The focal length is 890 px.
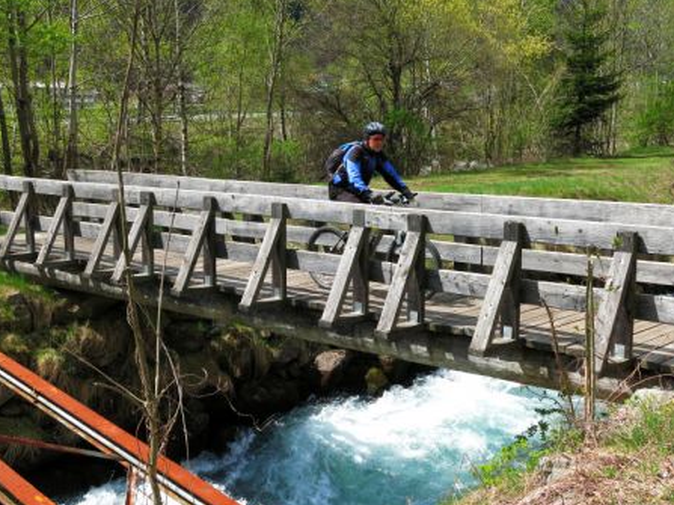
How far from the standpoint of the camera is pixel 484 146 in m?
33.7

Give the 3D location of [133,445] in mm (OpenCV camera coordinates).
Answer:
(-1136, 1077, 4913)

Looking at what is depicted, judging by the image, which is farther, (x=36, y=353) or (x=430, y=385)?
(x=430, y=385)

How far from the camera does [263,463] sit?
11.4 m

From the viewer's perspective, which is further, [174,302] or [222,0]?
[222,0]

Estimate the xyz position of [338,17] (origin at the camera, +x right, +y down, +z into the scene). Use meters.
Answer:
(0.05, -7.40, 28.20)

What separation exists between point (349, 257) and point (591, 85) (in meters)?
25.2

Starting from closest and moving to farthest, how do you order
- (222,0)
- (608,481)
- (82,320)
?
(608,481) < (82,320) < (222,0)

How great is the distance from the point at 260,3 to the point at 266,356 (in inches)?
696

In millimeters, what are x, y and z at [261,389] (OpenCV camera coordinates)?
(-1114, 2027, 13056)

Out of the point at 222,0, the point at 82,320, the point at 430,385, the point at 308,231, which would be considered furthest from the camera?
the point at 222,0

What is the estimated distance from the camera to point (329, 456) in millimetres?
11546

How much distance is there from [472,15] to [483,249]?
23618 millimetres

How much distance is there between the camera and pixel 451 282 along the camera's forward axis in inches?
306

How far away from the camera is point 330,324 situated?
8.00 m

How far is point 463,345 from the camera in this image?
7827 mm

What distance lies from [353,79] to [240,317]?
21696 mm

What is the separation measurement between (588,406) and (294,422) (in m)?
8.25

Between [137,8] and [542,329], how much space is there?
592 cm

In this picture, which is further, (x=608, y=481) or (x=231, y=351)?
(x=231, y=351)

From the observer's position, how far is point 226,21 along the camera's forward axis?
2676 cm

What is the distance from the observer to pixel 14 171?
19473 mm

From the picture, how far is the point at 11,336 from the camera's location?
432 inches
